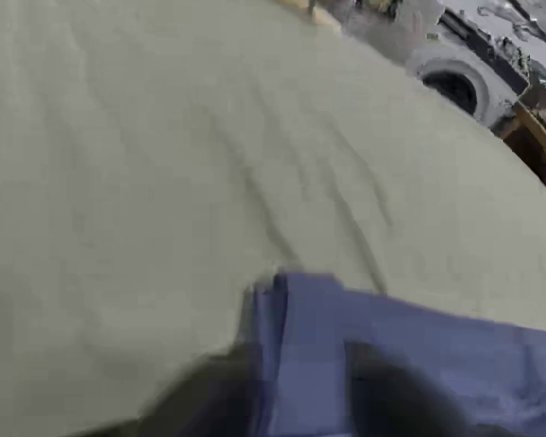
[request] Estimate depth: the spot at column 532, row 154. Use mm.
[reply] 1784 millimeters
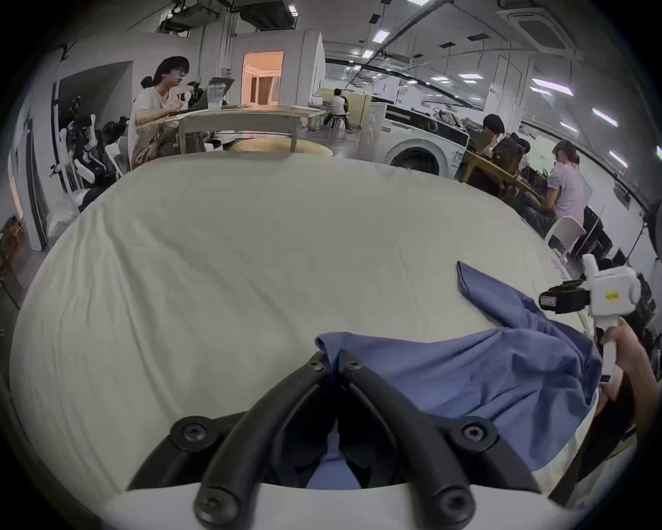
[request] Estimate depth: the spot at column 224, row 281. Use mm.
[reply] 219 millimeters
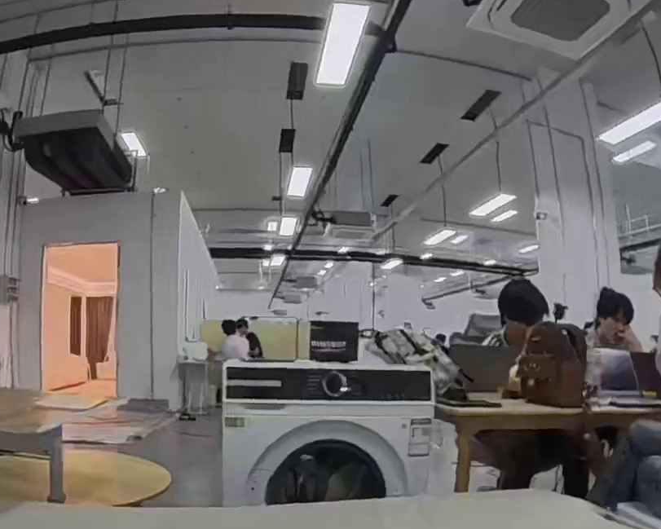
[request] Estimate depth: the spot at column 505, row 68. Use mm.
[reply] 6693 millimeters
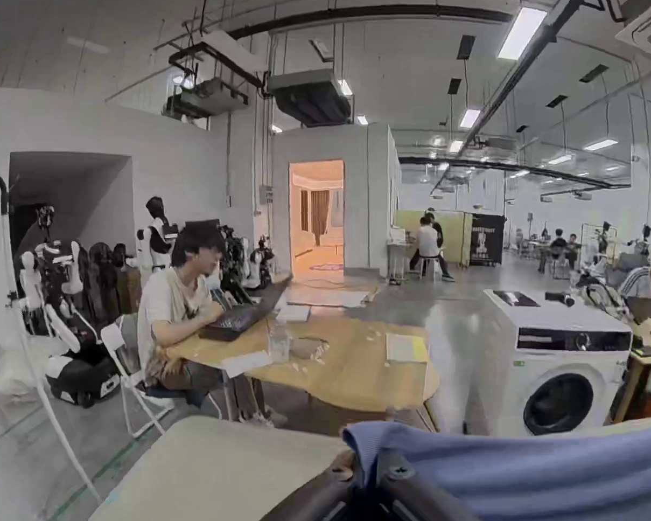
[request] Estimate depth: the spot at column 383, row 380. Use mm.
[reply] 848 millimeters
